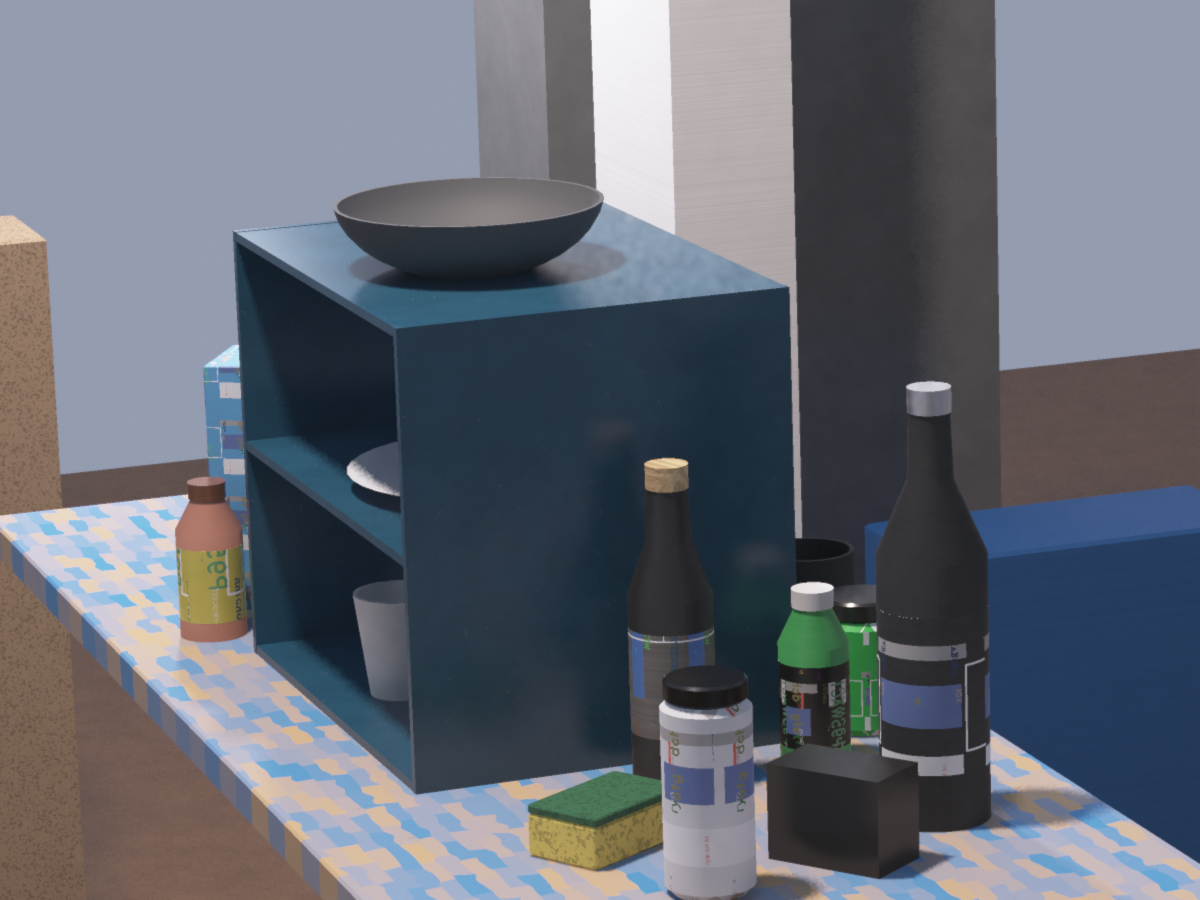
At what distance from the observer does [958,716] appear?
10.513ft

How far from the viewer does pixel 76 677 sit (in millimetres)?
6825

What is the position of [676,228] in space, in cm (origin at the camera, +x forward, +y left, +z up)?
(470.6, -7.6, 21.9)

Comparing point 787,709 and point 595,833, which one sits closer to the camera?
point 595,833

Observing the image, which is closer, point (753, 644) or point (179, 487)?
point (753, 644)

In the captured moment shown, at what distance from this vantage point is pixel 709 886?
10.122 ft

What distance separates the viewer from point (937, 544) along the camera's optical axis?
3.180 meters

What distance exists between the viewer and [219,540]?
12.230 feet

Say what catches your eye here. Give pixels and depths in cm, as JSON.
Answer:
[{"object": "jar", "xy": [707, 783], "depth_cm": 306.9}, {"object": "block", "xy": [843, 810], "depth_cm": 313.4}]

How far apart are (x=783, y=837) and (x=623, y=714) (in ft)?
0.824

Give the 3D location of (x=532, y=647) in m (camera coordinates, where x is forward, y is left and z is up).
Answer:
(3.348, 0.047, -0.139)

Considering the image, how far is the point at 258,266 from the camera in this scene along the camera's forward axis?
143.40 inches

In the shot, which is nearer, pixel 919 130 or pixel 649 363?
pixel 649 363

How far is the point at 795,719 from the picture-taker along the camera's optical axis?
336.0 centimetres

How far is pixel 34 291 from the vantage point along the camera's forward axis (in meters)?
5.060

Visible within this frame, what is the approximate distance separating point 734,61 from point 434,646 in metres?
1.483

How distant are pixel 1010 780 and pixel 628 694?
278 mm

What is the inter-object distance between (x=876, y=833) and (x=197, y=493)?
81.4 centimetres
